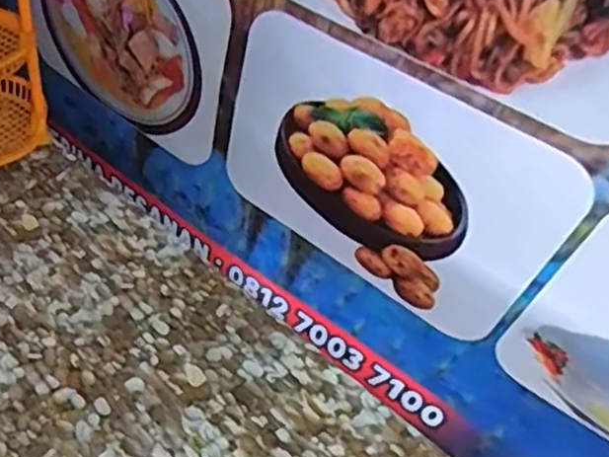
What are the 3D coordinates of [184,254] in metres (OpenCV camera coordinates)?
(-0.177, 0.037, 0.986)

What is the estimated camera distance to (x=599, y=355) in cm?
115.5

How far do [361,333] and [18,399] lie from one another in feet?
2.65

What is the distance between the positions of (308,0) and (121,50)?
0.50 m

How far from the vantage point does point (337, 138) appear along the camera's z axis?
119.3cm

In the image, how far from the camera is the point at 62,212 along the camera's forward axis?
3.240ft

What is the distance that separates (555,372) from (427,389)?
278 mm

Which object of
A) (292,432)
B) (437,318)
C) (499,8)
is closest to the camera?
(292,432)

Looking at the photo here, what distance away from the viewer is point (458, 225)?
1162mm

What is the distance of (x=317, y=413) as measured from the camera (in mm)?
868

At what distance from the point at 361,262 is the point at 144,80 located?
0.57 meters

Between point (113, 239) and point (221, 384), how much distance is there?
10.84 inches

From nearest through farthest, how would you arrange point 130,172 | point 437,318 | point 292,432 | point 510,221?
1. point 292,432
2. point 510,221
3. point 437,318
4. point 130,172

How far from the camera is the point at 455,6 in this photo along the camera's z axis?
96.5cm

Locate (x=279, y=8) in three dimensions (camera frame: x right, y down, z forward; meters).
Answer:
(-0.048, -0.342, 1.109)

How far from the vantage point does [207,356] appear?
2.889 ft

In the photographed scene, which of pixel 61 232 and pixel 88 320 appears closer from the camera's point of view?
pixel 88 320

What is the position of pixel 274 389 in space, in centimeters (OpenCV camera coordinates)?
(-4.2, 20.3, 87.4)

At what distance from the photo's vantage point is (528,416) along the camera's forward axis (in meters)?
1.33

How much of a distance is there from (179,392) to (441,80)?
560mm

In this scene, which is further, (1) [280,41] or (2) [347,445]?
(1) [280,41]

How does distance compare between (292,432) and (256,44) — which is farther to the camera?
(256,44)

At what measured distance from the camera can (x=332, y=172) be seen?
1245mm
